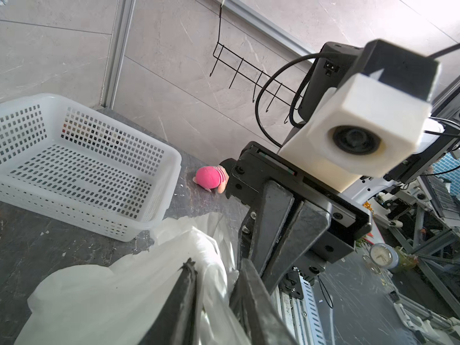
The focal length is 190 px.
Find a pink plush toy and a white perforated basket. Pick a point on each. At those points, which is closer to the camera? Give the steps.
Pink plush toy: at (212, 176), depth ≈ 62.6 cm
White perforated basket: at (41, 153), depth ≈ 45.2 cm
Comparison: 45.2 < 62.6
Closer: white perforated basket
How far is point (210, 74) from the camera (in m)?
0.689
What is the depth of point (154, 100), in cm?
75.4
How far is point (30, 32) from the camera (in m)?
0.425
